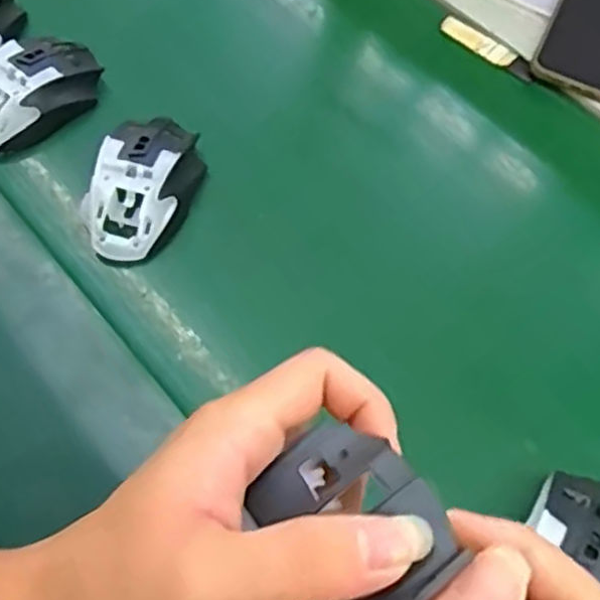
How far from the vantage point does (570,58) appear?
1.954ft

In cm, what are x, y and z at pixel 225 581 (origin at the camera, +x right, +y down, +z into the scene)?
(-2.0, 7.2, 19.0)

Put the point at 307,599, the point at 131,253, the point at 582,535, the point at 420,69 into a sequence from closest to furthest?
the point at 307,599 < the point at 582,535 < the point at 131,253 < the point at 420,69

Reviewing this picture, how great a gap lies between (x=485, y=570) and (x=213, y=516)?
7.5 cm

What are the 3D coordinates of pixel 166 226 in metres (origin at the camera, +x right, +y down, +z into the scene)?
(-0.088, -0.049, 0.464)

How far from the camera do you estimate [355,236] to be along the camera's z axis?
109.5cm

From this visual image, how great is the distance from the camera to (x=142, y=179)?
46.1 centimetres

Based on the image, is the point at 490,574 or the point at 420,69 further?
the point at 420,69

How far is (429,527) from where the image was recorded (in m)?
0.209

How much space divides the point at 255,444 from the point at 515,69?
476mm

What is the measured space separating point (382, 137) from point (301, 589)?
876mm

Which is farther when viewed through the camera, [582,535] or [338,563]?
[582,535]

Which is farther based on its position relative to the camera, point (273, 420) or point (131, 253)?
point (131, 253)

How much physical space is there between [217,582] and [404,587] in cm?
5.3

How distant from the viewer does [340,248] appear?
111.2 centimetres

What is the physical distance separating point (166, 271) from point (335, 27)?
488 mm

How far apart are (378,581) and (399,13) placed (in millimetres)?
809

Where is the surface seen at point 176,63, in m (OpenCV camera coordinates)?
(-0.304, -0.579, 1.708)

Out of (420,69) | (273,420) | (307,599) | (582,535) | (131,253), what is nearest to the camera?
(307,599)

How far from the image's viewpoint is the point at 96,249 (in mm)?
465

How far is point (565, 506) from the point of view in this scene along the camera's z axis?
405 millimetres

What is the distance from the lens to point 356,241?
109.7 cm

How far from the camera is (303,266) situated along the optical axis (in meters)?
1.137
